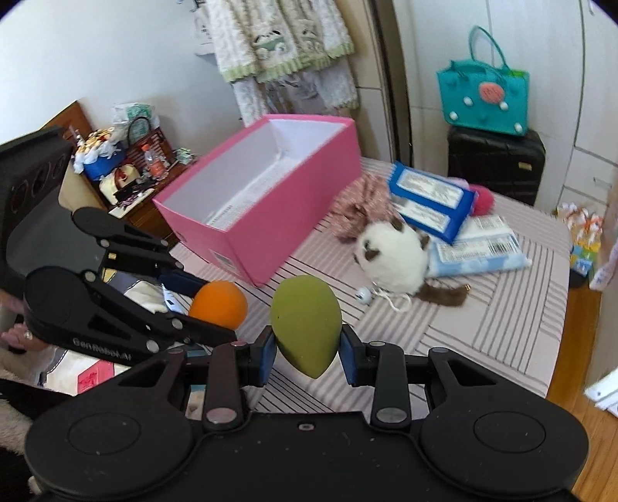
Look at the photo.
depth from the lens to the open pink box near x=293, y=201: 36.8 centimeters.
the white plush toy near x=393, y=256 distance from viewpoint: 29.1 centimeters.
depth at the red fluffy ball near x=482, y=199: 33.8 centimeters.
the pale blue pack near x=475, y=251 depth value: 30.6 centimeters.
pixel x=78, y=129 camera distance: 89.2 centimeters.
